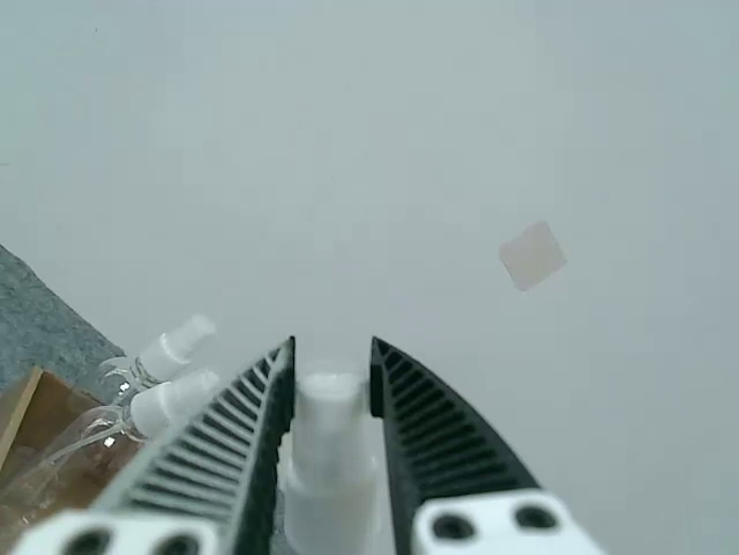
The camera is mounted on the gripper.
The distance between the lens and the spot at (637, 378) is 54.0 cm.
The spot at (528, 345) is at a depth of 52.8 cm.
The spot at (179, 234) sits 46.9 cm from the camera.
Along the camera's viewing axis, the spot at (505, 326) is 52.1 cm out.
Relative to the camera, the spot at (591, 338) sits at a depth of 52.4 cm.
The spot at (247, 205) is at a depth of 46.7 cm.
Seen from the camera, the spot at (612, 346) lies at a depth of 52.8 cm.
